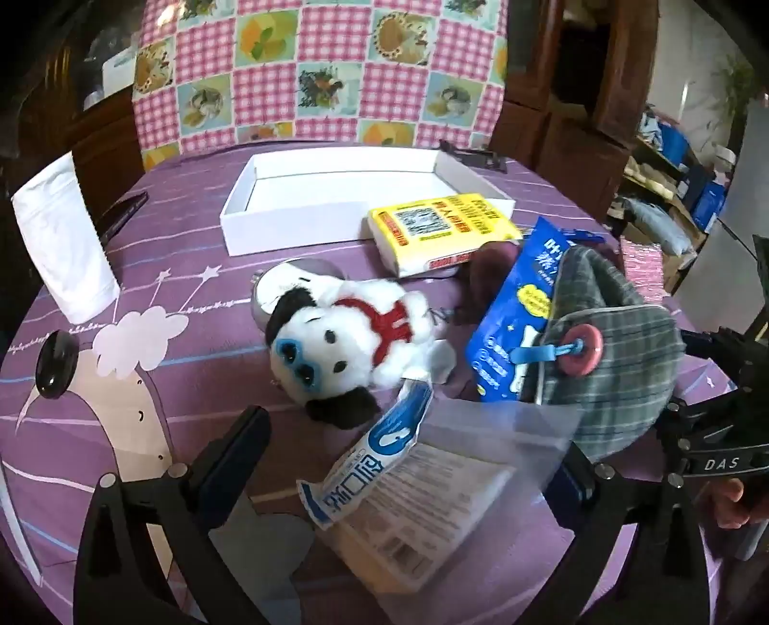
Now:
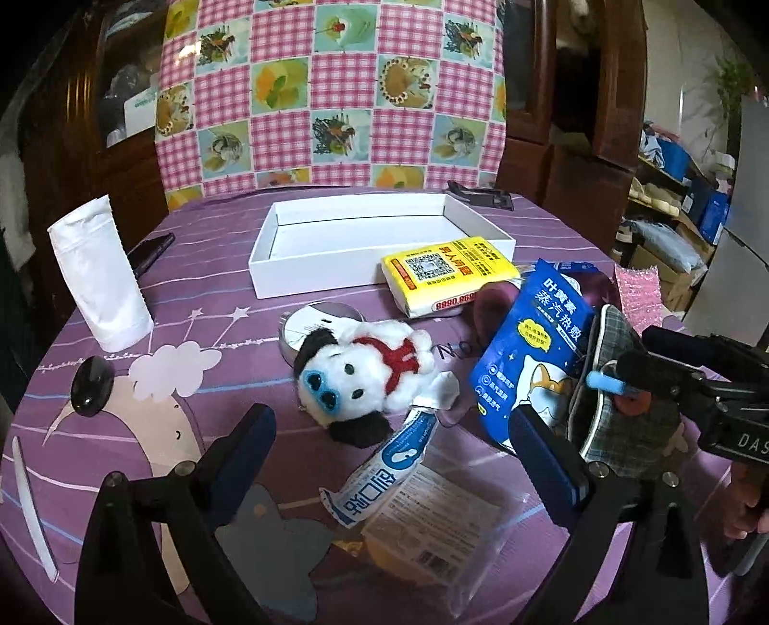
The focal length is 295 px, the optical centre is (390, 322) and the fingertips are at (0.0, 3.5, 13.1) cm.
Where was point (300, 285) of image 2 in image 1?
[277, 241]
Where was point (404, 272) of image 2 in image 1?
[394, 226]
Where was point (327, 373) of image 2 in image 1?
[304, 341]
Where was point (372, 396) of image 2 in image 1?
[356, 369]
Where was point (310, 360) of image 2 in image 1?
[285, 325]
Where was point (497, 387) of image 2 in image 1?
[495, 362]
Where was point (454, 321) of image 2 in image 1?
[448, 283]
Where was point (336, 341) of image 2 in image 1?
[315, 302]
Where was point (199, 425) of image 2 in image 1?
[162, 403]
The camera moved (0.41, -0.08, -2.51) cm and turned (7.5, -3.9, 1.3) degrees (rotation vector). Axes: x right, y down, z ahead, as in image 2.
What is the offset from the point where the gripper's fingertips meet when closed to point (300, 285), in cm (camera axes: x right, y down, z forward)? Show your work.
Match in image 1: (277, 241)
Lens distortion: small
With the camera's turn undone = (277, 241) rotated by (-7.5, 3.9, -1.3) degrees = (301, 285)
Parallax in x = 301 - 300 = 1 px, too small to triangulate
Estimated depth ≈ 25.5 cm
Right of the camera ≈ -8.2 cm
Down from the camera ≈ -3.3 cm
From the fingertips = (right, down, depth) - fingertips = (-8.2, -3.3, 25.5) - (0.0, 3.5, 13.1) = (-8.2, -6.8, 12.4) cm
Is that point where the fingertips would close? no
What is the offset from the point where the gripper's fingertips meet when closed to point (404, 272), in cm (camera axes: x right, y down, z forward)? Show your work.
Match in image 1: (394, 226)
Lens distortion: small
With the camera's turn undone = (394, 226) rotated by (-7.5, 3.9, -1.3) degrees = (412, 267)
Parallax in x = 412 - 404 = 8 px, too small to triangulate
Estimated depth ≈ 22.9 cm
Right of the camera = (x - centre x) · depth / focal length = (404 - 390) · 22.9 / 295 = 1.1 cm
Down from the camera = (y - centre y) · depth / focal length = (272 - 322) · 22.9 / 295 = -3.9 cm
From the fingertips = (right, down, depth) - fingertips = (1.1, -3.9, 22.9) - (0.0, 3.5, 13.1) = (1.1, -7.4, 9.8) cm
Is that point where the fingertips would close? no
